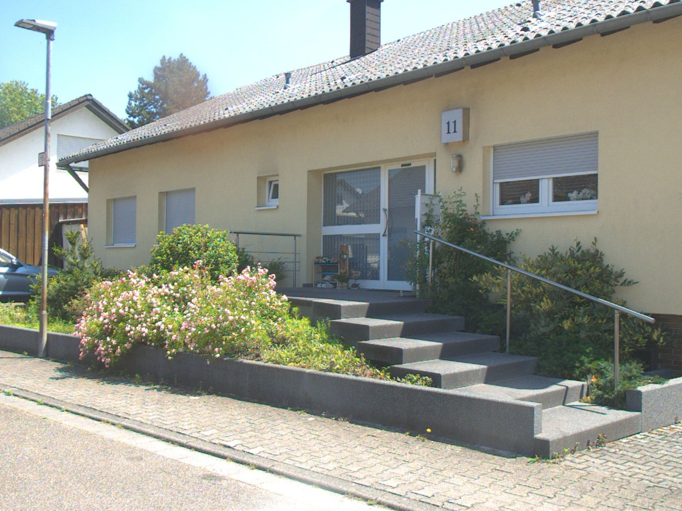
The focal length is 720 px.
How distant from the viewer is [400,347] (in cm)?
727

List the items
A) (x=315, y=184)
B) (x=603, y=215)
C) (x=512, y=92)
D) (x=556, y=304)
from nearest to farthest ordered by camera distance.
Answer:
(x=556, y=304) → (x=603, y=215) → (x=512, y=92) → (x=315, y=184)

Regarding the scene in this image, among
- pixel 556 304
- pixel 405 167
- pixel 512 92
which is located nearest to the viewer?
pixel 556 304

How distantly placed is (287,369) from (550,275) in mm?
3249

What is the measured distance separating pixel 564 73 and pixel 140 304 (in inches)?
240

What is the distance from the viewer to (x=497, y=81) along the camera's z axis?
9.99 metres

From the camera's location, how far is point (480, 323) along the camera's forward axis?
903cm

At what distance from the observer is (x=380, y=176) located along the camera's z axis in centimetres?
1224

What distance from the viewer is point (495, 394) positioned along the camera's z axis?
5941 mm

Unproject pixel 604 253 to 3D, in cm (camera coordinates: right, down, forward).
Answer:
(320, -3, 884)

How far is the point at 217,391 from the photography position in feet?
25.9

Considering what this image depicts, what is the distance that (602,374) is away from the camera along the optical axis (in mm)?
7405

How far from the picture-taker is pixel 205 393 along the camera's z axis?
790 centimetres

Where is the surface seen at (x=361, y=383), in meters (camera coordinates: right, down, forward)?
(0.20, 1.17, 6.89)

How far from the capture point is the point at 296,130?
13187 millimetres

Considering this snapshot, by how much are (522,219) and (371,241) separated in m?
3.45

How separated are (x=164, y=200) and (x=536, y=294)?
10631 millimetres

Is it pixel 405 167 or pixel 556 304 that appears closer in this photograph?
pixel 556 304

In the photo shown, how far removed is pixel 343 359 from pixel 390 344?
508mm

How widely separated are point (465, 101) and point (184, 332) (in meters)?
5.08

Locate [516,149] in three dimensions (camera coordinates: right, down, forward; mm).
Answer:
(2412, -1391, 9950)

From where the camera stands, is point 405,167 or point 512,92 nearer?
point 512,92

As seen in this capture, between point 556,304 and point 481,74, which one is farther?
point 481,74
